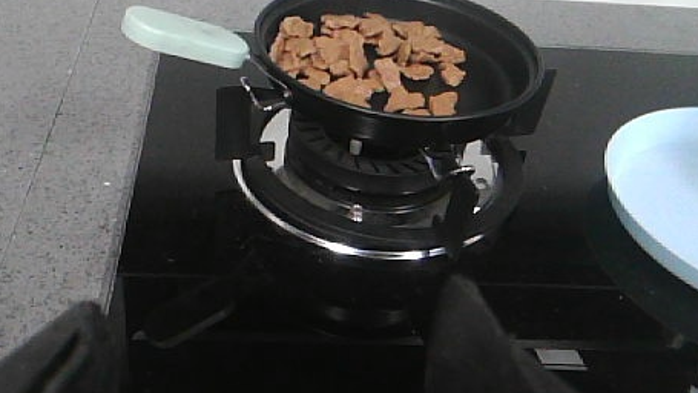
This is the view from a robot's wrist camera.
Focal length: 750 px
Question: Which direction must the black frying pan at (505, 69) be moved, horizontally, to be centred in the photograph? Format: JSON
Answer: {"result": "left"}

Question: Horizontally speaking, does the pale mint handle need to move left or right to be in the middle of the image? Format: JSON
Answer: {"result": "right"}

